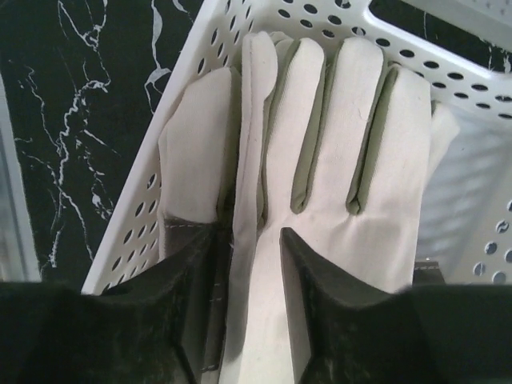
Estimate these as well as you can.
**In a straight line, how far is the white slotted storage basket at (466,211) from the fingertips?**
161 mm

